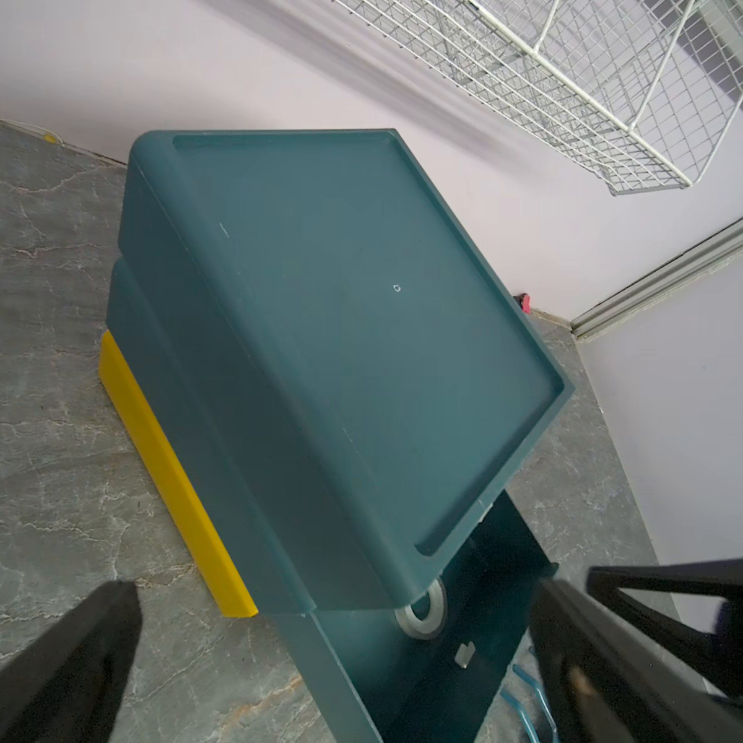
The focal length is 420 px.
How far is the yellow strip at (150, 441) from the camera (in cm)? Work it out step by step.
Actual size ≈ 19.7 cm
Opposite edges: (101, 347), (242, 616)
Size in pixels = sqrt((242 - 101)^2 + (616 - 347)^2) = 304 px
Distance from the camera = focal length * actual size / size in pixels = 420 * 19.7 / 304 = 27.2 cm
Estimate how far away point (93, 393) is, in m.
0.335
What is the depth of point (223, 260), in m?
0.167
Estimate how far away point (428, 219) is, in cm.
26.0
